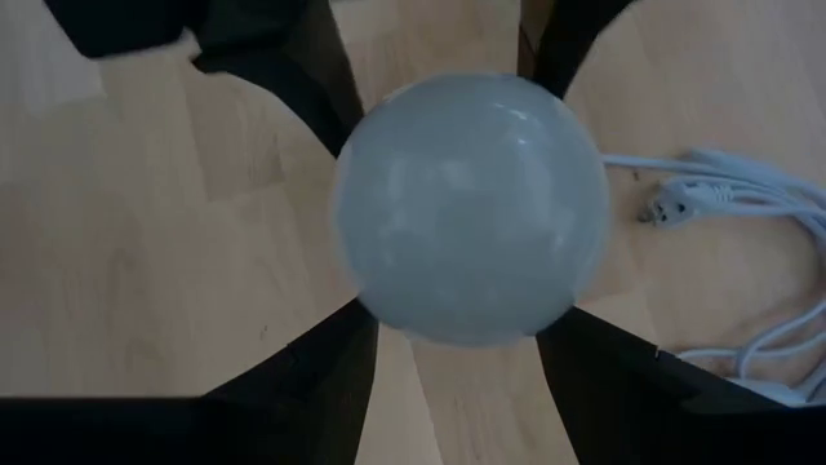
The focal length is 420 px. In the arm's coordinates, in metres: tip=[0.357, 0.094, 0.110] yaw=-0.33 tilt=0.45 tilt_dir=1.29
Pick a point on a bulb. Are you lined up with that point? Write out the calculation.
Bulb: at (473, 207)
Spot straight below the gripper: (457, 306)
Error right in the image ≈ 0.000 m
Error up in the image ≈ 0.020 m
Image right, in the arm's axes = (cos(yaw), sin(yaw)) = (cos(-0.33), sin(-0.33)) = (0.946, -0.324)
Image up, in the arm's axes = (-sin(yaw), cos(yaw)) = (0.324, 0.946)
Move = error right · image right + error up · image up = 0.000 · (0.946, -0.324) + 0.020 · (0.324, 0.946) = (0.006, 0.019) m
New position = tip + move = (0.357, 0.094) + (0.006, 0.019) = (0.363, 0.113) m
Length of the move = √(0.006² + 0.019²) = 0.01992 m
Lined up (within 0.02 m)? 0.01992 < 0.02, so yes
